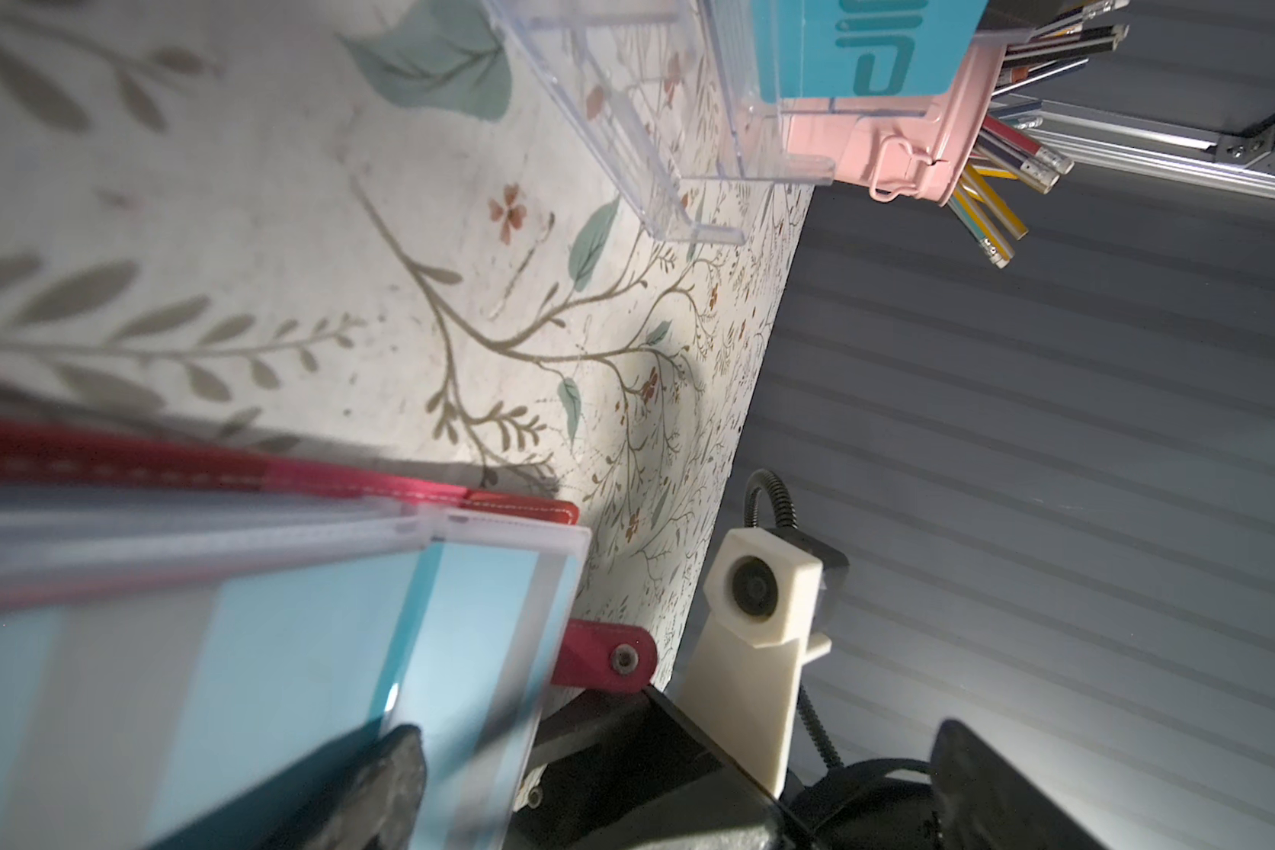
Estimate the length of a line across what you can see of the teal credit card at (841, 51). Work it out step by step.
Actual size: about 5.4 cm
Endpoints: (756, 51), (965, 51)
Apparent size = 965 - 756 = 209 px
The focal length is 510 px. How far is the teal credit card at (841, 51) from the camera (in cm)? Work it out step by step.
Distance from the camera = focal length * actual size / apparent size = 510 * 5.4 / 209 = 13.2 cm
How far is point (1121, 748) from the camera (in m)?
0.60
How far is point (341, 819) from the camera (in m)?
0.07
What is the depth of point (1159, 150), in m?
0.56
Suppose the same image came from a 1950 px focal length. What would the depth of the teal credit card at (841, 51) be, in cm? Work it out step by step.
Distance from the camera = focal length * actual size / apparent size = 1950 * 5.4 / 209 = 50.4 cm
